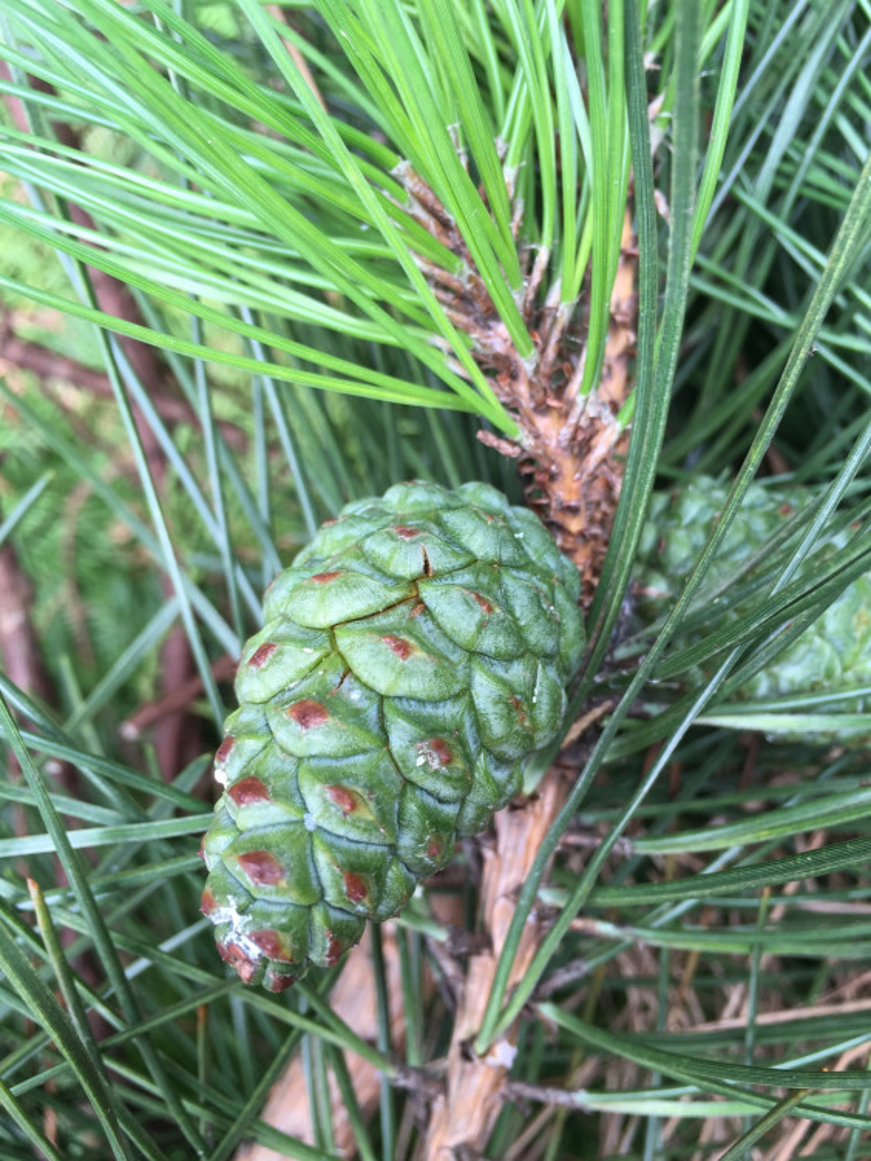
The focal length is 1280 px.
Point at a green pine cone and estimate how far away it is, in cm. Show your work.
Pixel: (383, 715)
Opposite edges: (240, 974), (504, 497)
Size in pixels = √((504 − 240)² + (974 − 497)²) = 545 px
Actual size ≈ 8.5 cm
Distance from the camera = focal length × actual size / size in pixels = 1280 × 8.5 / 545 = 20.0 cm
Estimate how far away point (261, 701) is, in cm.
20.1
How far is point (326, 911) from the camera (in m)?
0.192
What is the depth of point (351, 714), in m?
0.196
